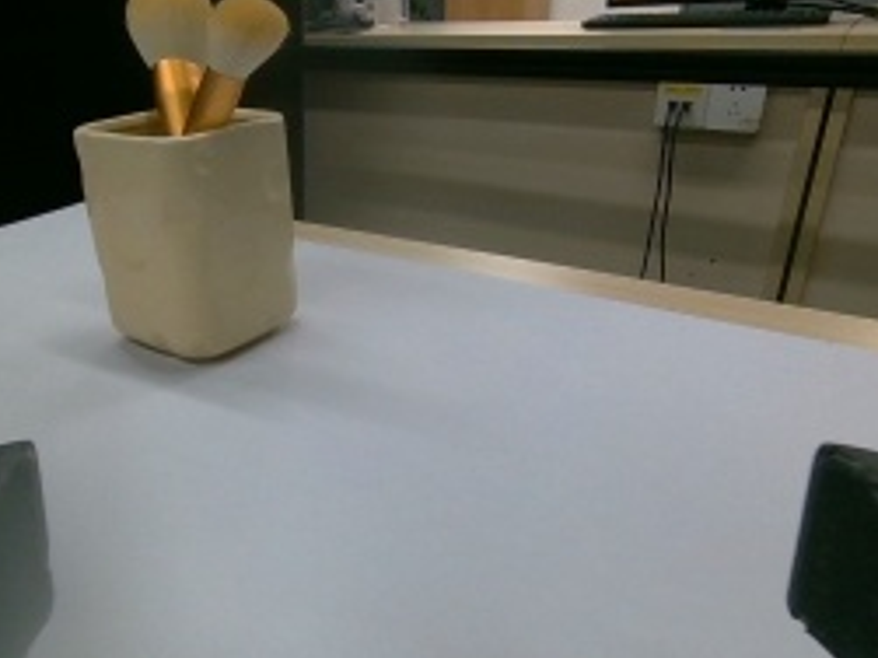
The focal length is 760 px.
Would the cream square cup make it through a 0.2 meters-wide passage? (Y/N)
Y

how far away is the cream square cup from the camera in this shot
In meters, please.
about 0.335 meters

